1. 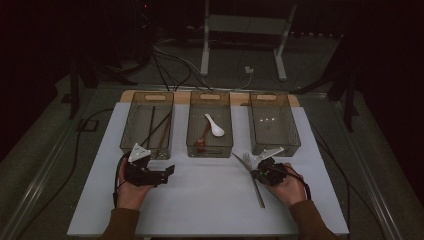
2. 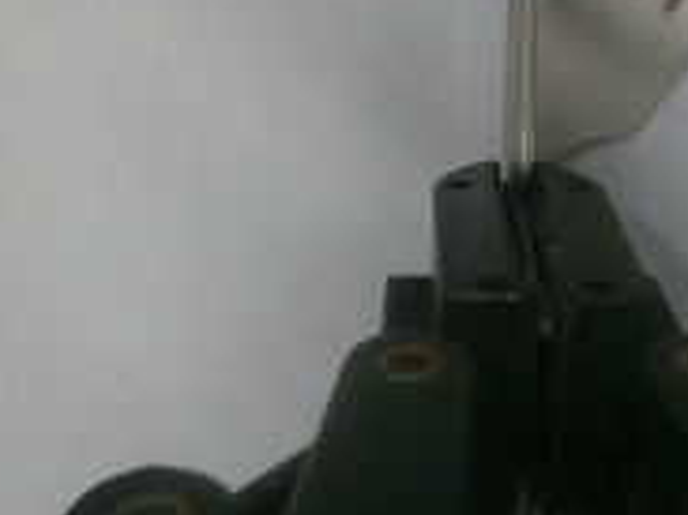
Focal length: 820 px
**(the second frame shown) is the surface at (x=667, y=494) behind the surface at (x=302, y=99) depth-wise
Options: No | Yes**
No

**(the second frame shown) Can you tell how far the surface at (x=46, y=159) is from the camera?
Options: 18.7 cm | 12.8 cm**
12.8 cm

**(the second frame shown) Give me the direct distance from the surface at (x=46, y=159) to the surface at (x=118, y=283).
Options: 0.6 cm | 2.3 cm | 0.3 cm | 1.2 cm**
2.3 cm

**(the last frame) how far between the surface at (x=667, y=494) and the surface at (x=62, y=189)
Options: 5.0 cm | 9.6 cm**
9.6 cm

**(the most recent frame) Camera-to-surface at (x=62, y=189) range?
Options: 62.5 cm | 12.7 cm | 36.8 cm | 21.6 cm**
12.7 cm

